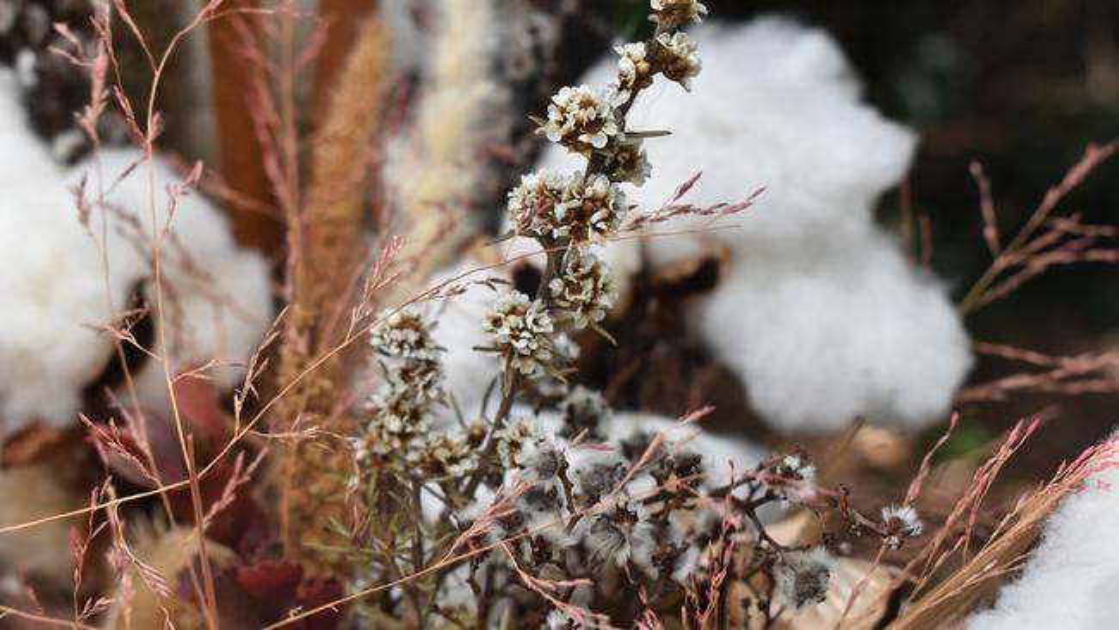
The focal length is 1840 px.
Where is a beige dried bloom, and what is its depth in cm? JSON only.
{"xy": [565, 205], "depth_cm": 27.0}
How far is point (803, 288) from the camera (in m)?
0.409
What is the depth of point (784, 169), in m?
0.408
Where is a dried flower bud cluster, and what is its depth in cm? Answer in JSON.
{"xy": [401, 386], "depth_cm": 29.9}
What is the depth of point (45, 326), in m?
0.370
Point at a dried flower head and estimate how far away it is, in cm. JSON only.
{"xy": [520, 331], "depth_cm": 28.0}
